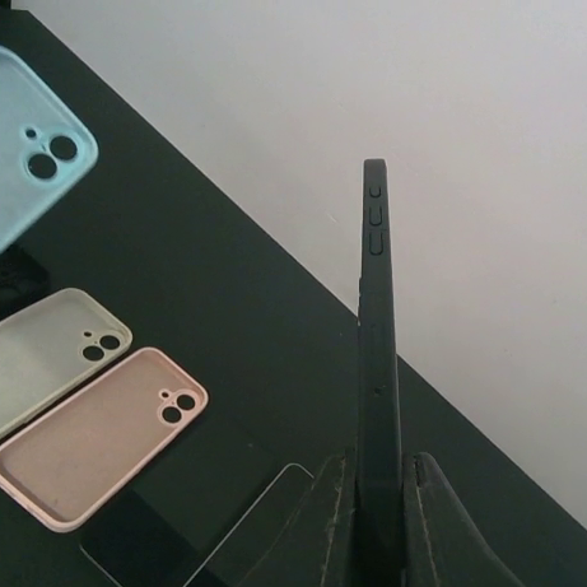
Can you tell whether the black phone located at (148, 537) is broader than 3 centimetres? Yes.
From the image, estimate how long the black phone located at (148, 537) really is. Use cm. 14.4 centimetres.
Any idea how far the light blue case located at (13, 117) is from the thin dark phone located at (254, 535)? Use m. 0.320 metres.
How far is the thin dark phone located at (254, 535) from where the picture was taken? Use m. 0.382 metres.
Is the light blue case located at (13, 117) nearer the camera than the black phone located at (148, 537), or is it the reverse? The light blue case.
